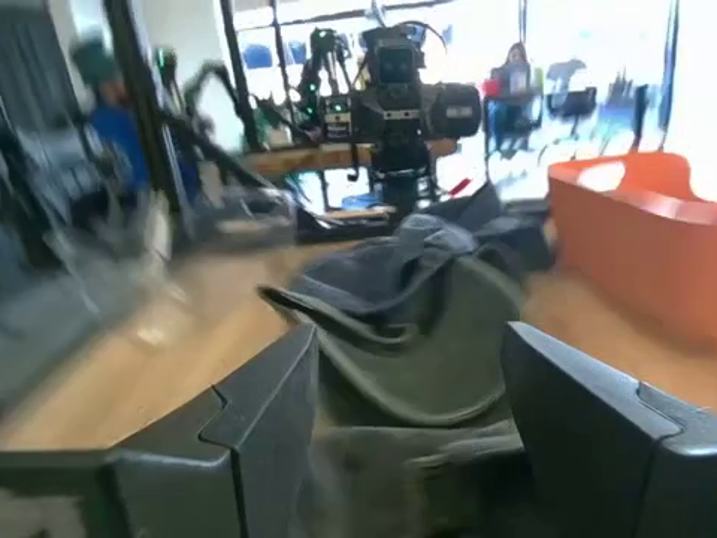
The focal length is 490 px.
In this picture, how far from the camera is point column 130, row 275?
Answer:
About 66.6 cm.
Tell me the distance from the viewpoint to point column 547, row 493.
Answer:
About 8.5 cm.
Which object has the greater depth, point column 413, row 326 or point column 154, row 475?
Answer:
Point column 413, row 326.
